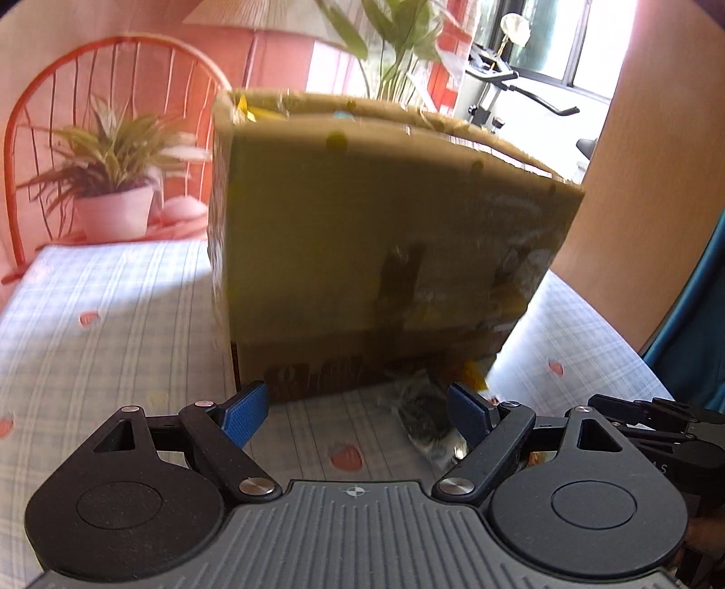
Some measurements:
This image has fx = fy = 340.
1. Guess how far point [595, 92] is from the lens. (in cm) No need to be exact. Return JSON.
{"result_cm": 100}
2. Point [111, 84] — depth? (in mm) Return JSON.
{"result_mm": 299}
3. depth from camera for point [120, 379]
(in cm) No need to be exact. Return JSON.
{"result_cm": 25}
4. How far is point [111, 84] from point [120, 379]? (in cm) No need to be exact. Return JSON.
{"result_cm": 40}
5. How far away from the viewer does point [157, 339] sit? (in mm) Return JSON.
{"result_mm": 293}
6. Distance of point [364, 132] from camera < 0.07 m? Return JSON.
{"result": false}
